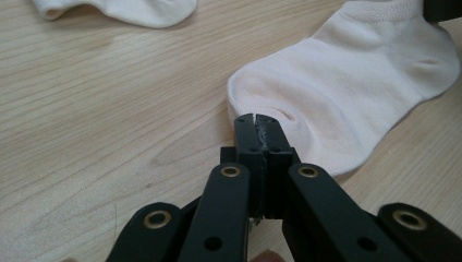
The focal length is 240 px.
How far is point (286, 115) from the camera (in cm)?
12.1
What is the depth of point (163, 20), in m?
0.153
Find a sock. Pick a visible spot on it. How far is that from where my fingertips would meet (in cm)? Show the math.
Where the fingertips would meet: at (251, 146), depth ≈ 11.4 cm
Sock: at (340, 84), depth ≈ 14.6 cm
Ahead = object depth − fingertip depth = 14.6 − 11.4 = 3.2 cm
Right of the fingertips ≈ 5.8 cm
Down from the fingertips ≈ -3.6 cm
Straight-line distance = √(ahead² + right² + down²) = √(3.2² + 5.8² + (-3.6)²) = 7.5 cm
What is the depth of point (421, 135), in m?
0.148
